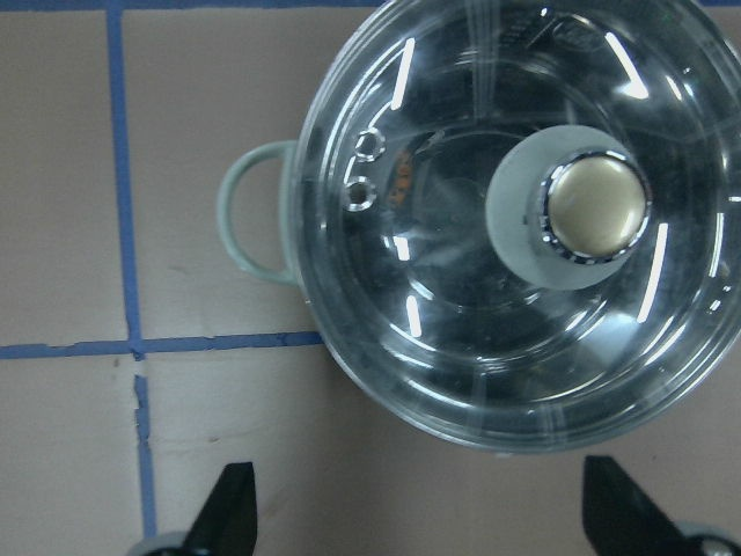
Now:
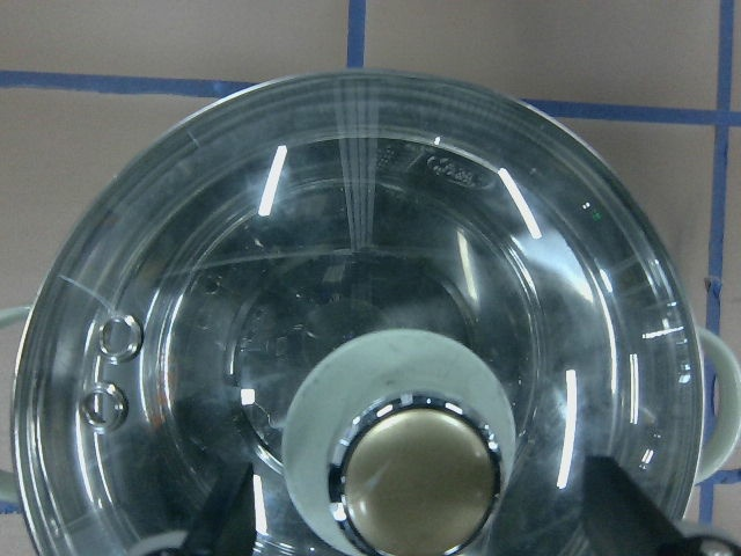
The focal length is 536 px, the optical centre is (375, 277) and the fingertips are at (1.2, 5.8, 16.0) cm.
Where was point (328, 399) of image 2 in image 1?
[520, 172]
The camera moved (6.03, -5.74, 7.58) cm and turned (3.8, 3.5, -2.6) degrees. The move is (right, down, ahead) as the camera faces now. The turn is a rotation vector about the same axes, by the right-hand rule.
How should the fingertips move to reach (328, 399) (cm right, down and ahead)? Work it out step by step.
Match in image 1: (520, 172)
Lens distortion: small
With the camera's turn undone = (520, 172) rotated by (-3.8, -3.5, 2.6) degrees = (488, 216)
Parallax in y = 216 - 399 = -183 px
Pixels from centre = 216 - 277 = -61 px
Depth = (focal length * move down - pixels from centre * move ahead) / parallax = (536 * (-5.74) - (-61) * 7.58) / (-183) = (-3076.64 - (-462.38)) / (-183) = -2614.26 / (-183) = 14.3 cm
Right of the camera = (x - centre x) * depth / focal length = (328 - 375) * 14.3 / 536 = -1.3 cm
Down from the camera = (y - centre y) * depth / focal length = (399 - 277) * 14.3 / 536 = 3.3 cm
From the fingertips = (right, down, depth) - fingertips = (-1.3, 3.3, 14.3) - (1.2, 5.8, 16.0) = (-2.5, -2.5, -1.7) cm
Is that point where the fingertips would close? no
